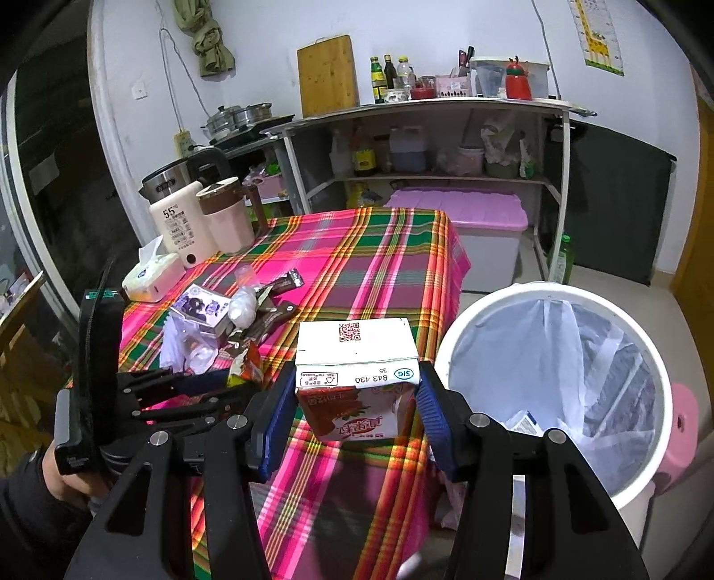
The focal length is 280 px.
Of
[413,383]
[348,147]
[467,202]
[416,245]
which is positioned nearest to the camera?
[413,383]

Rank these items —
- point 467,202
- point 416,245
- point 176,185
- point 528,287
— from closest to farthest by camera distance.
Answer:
point 528,287 < point 416,245 < point 176,185 < point 467,202

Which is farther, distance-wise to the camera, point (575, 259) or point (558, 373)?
point (575, 259)

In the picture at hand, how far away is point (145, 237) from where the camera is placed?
111.5cm

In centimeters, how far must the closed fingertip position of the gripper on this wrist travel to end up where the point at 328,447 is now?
8.7

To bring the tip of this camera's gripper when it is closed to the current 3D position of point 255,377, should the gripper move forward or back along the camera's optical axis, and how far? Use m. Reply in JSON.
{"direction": "forward", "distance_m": 0.084}

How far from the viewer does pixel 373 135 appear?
1.087 metres

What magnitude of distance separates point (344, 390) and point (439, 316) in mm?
185

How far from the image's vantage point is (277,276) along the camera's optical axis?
14.93 inches

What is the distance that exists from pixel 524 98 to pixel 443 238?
0.634 m

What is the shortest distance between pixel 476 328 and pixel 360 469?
0.167 meters

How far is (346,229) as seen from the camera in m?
0.457

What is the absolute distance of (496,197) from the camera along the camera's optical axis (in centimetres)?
92.4

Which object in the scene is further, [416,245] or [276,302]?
[416,245]

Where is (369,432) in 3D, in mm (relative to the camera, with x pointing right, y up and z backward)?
(8, -73, -141)

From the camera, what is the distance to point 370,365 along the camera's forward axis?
109mm

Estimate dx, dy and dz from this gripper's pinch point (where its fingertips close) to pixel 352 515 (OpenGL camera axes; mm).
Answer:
(-3, -100, -6)

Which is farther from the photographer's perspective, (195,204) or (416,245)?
(195,204)

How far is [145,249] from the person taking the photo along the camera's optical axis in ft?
1.374

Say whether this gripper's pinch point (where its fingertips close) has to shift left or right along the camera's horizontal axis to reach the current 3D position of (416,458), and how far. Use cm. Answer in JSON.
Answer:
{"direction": "right", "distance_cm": 4.1}

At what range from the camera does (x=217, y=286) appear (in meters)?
0.401

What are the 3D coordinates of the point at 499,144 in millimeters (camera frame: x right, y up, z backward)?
(564, 606, -835)

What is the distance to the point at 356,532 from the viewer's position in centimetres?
12.5

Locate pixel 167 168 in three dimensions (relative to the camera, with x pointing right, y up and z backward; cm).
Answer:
(-35.5, 25.1, -38.9)

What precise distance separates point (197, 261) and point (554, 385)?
0.642m

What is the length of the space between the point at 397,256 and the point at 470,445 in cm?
30.9

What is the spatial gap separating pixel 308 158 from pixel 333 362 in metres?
1.161
